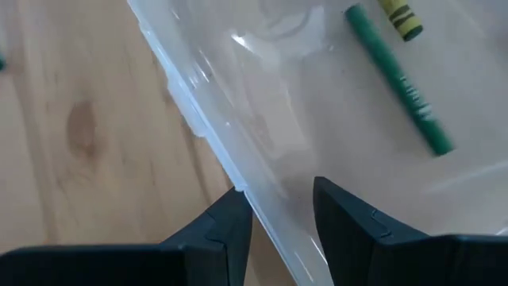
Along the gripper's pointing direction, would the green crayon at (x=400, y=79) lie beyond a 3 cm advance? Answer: nope
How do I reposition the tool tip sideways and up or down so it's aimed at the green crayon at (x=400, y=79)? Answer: Move 4.9 cm to the right and 4.3 cm up to align with the green crayon at (x=400, y=79).
